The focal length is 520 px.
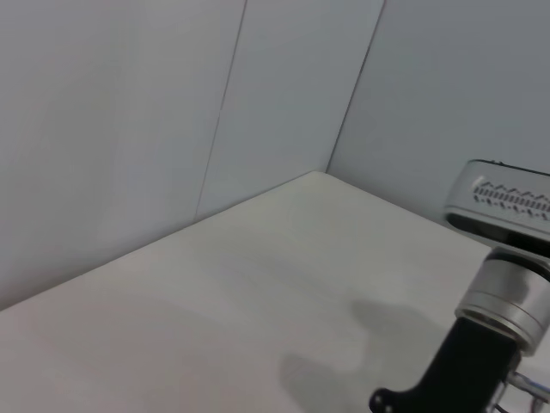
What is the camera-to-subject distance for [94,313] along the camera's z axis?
17.77 inches

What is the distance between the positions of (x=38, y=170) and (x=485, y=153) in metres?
0.658

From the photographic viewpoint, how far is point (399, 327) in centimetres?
56.4

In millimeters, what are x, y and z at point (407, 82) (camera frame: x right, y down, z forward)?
(222, -204, 844)

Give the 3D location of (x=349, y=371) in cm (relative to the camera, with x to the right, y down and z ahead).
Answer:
(7.3, 14.7, 47.8)

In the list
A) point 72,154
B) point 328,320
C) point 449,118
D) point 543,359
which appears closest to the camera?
point 72,154

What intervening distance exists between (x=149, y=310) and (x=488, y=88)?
599 mm

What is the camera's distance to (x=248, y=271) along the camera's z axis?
57.8 cm

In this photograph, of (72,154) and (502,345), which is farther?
(72,154)

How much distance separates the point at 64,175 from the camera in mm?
430

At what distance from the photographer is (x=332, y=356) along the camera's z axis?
1.605ft

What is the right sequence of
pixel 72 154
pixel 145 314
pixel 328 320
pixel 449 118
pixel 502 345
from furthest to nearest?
pixel 449 118
pixel 328 320
pixel 145 314
pixel 72 154
pixel 502 345

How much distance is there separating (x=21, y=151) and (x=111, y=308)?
157 mm

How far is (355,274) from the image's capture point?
0.639 meters

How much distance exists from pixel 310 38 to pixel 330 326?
0.368 metres

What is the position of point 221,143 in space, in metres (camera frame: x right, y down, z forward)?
(-0.056, -0.077, 0.610)

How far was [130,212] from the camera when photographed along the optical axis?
525 millimetres

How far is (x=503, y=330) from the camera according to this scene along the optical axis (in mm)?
349

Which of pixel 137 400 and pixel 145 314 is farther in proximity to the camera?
pixel 145 314

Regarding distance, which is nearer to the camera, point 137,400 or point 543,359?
point 137,400

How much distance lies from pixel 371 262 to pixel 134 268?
1.010 feet

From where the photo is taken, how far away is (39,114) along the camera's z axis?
15.05 inches

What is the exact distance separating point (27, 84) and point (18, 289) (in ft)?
0.595
